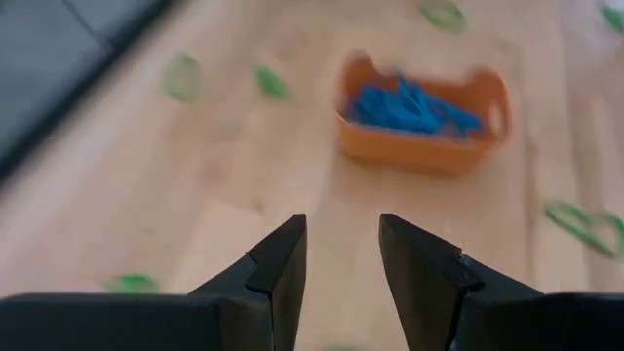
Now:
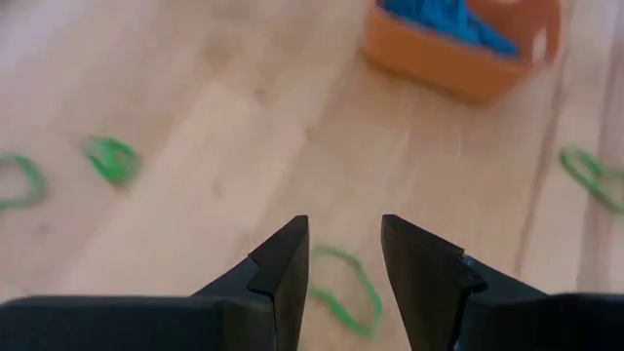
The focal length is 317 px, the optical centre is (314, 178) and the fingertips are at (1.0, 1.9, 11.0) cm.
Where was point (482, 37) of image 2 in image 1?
[447, 117]
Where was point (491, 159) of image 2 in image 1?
[480, 225]
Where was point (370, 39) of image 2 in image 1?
[346, 143]
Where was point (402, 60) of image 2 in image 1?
[378, 154]
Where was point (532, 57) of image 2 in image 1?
[492, 128]
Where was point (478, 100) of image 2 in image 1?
[454, 174]
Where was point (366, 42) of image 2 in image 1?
[343, 145]
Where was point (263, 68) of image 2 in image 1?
[257, 178]
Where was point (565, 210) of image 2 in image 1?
[563, 264]
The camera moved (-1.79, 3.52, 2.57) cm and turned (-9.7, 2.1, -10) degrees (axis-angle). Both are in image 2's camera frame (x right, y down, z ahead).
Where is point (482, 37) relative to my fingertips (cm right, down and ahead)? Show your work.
Same point in image 1: (447, 117)
Lens distortion: small
Corrected for the turn = (447, 117) rotated by (9.7, -2.1, 10) degrees = (452, 85)
Disparity in y = 85 - 37 = 48 px
Pixels from centre = 85 - 178 = -93 px
Depth = (focal length · move down - pixels from centre · move ahead) / disparity = (317 · 3.52 - (-93) · 2.57) / 48 = (1115.84 - (-239.01)) / 48 = 1354.85 / 48 = 28.2 cm
Right of the camera ≈ 15.0 cm
Down from the camera ≈ -12.8 cm
Offset = (right, down, depth) - fingertips = (15.0, -12.8, 28.2) - (1.0, 1.9, 11.0) = (14.0, -14.7, 17.2) cm
Would closing now pinch that exact spot? no
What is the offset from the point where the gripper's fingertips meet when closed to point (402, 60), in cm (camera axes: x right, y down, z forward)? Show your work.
Same point in image 1: (378, 154)
Lens distortion: small
Corrected for the turn = (378, 154) rotated by (9.7, -2.1, 10) degrees = (375, 110)
Disparity in y = 110 - 60 = 50 px
Pixels from centre = 110 - 178 = -68 px
Depth = (focal length · move down - pixels from centre · move ahead) / disparity = (317 · 3.52 - (-68) · 2.57) / 50 = (1115.84 - (-174.76)) / 50 = 1290.6 / 50 = 25.8 cm
Right of the camera = (x - centre x) · depth / focal length = (402 - 314) · 25.8 / 317 = 7.2 cm
Down from the camera = (y - centre y) · depth / focal length = (60 - 178) · 25.8 / 317 = -9.6 cm
Offset = (right, down, depth) - fingertips = (7.2, -9.6, 25.8) - (1.0, 1.9, 11.0) = (6.2, -11.5, 14.8) cm
Would closing now pinch that exact spot? no
